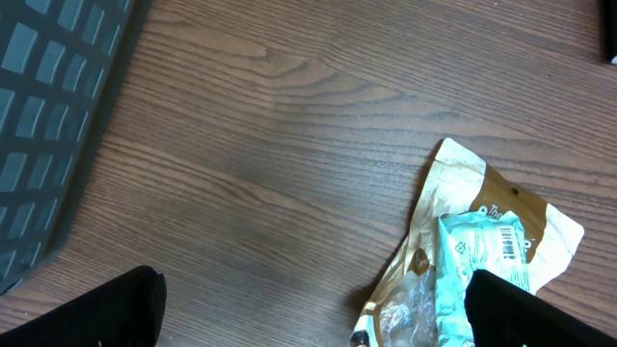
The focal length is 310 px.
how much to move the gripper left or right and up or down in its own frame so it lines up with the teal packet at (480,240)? 13.1 cm to the right and 7.8 cm down
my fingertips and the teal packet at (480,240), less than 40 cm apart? Yes
